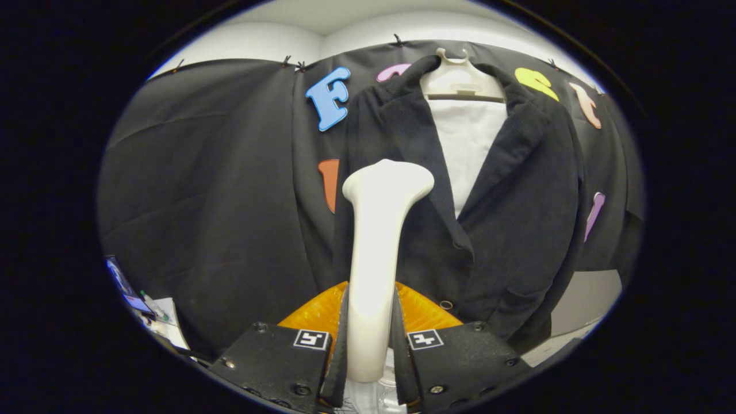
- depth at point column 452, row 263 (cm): 22.4
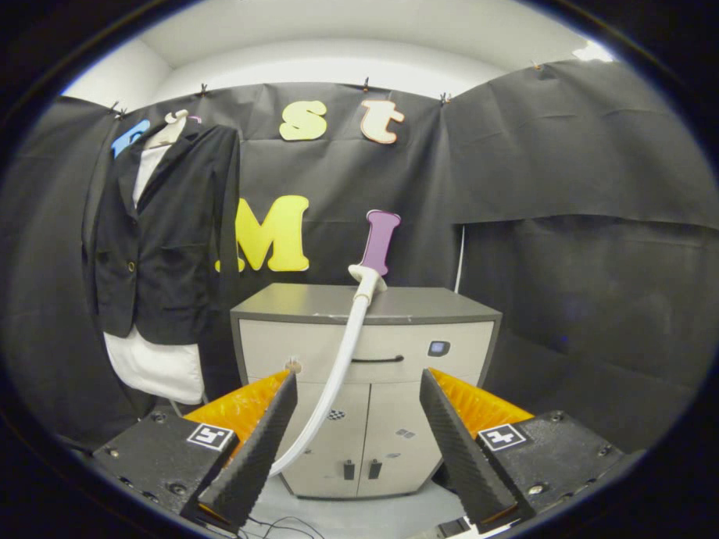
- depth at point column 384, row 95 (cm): 88.5
